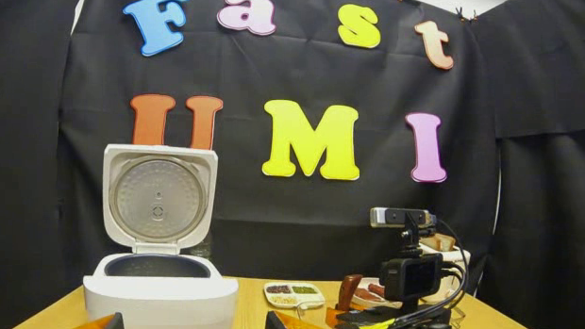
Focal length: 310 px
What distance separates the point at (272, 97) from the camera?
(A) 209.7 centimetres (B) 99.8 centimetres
B

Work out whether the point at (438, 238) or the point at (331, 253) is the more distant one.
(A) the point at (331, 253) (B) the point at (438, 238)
A

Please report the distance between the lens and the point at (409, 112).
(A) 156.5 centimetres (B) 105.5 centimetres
B

